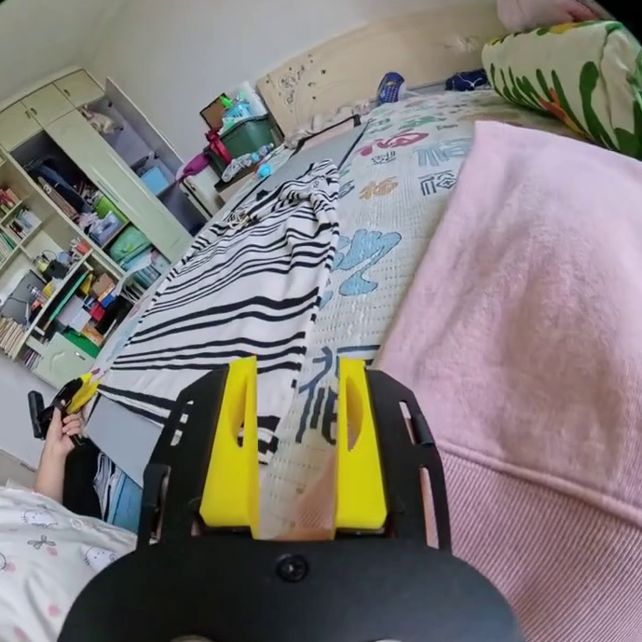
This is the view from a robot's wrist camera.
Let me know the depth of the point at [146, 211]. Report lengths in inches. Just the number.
88
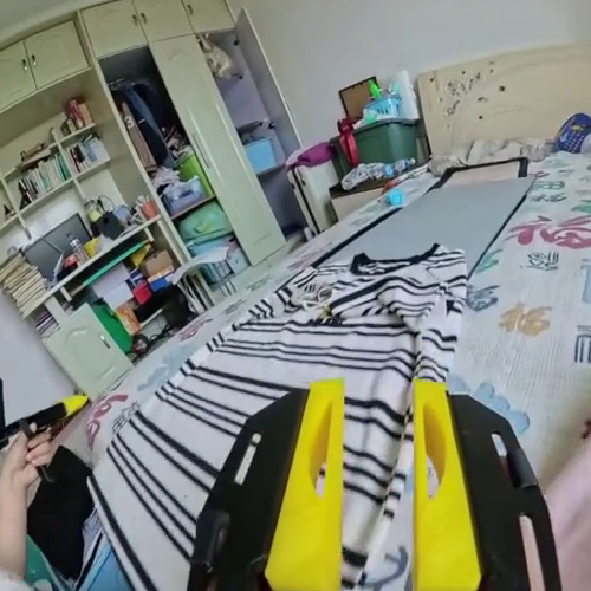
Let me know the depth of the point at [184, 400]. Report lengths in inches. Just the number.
22
